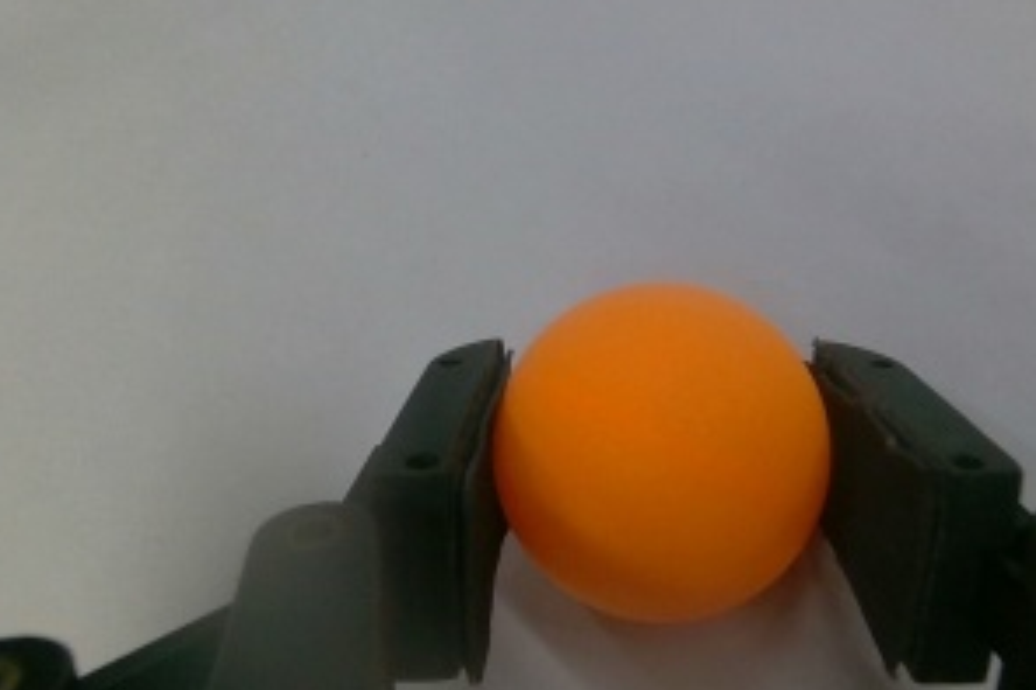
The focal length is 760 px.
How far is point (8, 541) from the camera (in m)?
0.118
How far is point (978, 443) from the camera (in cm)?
7.0
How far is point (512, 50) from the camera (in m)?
0.163
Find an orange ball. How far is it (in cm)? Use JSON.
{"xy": [659, 432], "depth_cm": 7.1}
